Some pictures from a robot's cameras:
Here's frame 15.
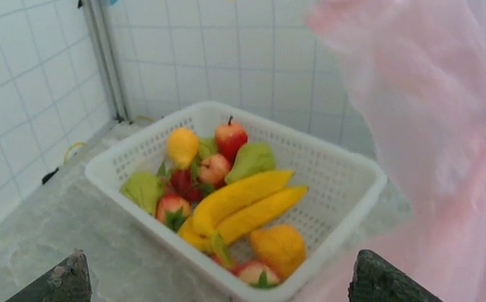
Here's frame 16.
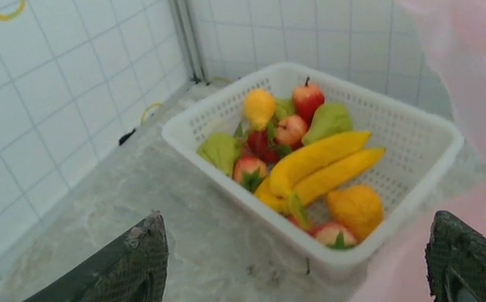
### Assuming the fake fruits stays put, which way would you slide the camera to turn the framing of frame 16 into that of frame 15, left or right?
right

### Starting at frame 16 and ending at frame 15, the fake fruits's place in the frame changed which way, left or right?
left

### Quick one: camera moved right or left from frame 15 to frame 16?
left

